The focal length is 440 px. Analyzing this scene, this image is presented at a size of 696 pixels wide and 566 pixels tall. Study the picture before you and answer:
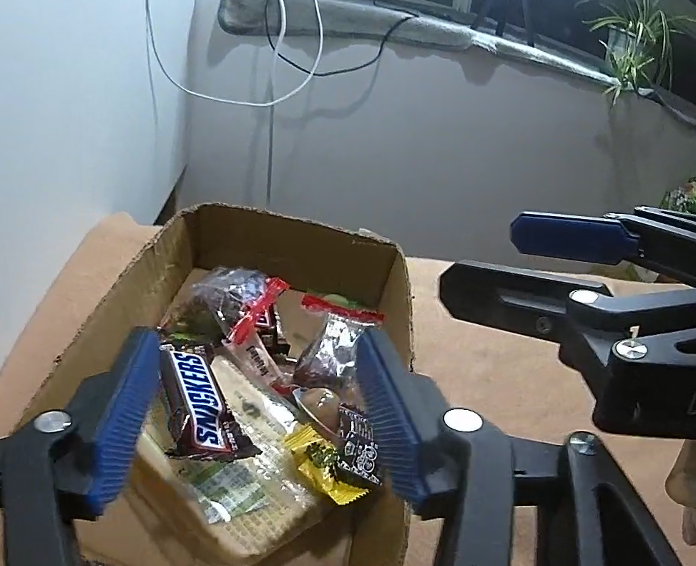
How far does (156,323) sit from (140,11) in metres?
0.333

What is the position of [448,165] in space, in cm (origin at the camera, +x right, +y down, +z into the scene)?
(19.2, -20.9, 78.3)

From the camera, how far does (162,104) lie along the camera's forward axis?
514 millimetres

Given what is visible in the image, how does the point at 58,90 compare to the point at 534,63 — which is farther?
the point at 534,63

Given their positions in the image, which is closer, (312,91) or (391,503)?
(391,503)

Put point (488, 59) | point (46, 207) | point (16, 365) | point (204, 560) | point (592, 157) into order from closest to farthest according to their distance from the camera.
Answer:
point (204, 560), point (16, 365), point (46, 207), point (488, 59), point (592, 157)

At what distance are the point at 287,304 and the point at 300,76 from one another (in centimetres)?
48.3

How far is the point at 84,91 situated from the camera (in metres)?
0.289

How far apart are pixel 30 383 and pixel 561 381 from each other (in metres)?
0.394

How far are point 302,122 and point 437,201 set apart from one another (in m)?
0.298

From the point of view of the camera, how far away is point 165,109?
1.753 feet

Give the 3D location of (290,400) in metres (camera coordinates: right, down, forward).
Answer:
(-0.029, 0.063, 0.229)

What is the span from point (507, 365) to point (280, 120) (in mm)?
559

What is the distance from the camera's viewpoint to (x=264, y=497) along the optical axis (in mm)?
178

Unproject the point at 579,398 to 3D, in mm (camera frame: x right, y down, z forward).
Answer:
(194, 98, 320)

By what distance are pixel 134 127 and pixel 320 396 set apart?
0.378 metres

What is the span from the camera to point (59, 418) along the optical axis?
0.071 meters

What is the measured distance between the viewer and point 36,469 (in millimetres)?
57

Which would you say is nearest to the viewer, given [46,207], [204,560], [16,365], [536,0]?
[204,560]

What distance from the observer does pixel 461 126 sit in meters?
0.737

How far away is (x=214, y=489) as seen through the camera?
0.176 meters

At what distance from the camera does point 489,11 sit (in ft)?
2.254

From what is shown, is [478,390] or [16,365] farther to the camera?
[478,390]
